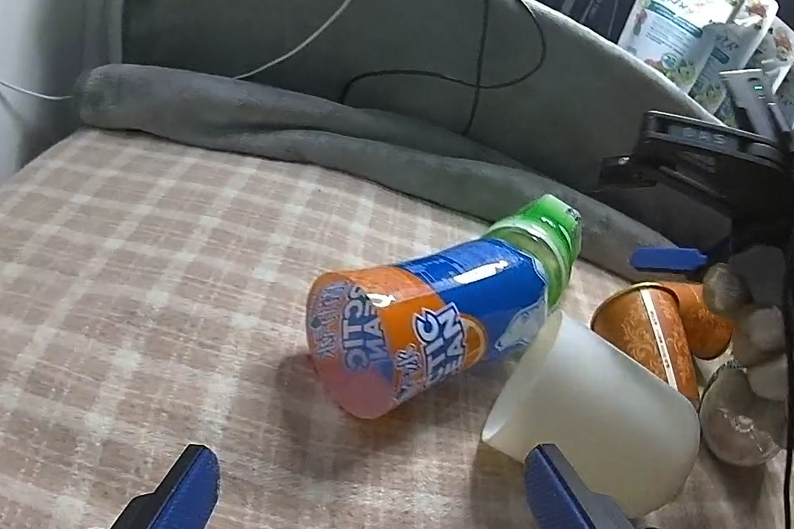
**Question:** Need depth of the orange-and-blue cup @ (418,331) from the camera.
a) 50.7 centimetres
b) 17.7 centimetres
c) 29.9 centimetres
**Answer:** b

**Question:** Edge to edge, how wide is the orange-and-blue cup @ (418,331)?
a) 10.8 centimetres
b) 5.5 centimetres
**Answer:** b

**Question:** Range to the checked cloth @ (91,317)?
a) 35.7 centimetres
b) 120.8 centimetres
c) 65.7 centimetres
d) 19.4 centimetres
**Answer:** d

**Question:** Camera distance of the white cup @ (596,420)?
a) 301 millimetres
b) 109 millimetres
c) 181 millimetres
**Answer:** c

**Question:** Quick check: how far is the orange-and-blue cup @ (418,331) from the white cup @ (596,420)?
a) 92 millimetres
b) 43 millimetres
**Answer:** a

